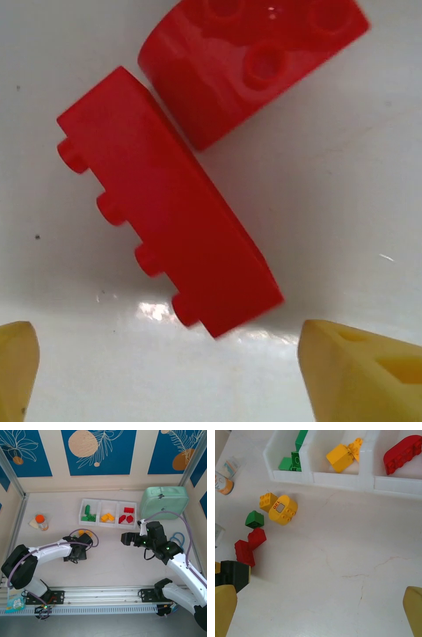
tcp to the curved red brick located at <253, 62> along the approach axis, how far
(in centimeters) 2.1
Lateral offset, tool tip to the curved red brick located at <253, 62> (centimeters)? right by 2.1
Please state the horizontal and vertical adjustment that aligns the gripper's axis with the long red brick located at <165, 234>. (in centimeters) left by 0.1, up by 3.3
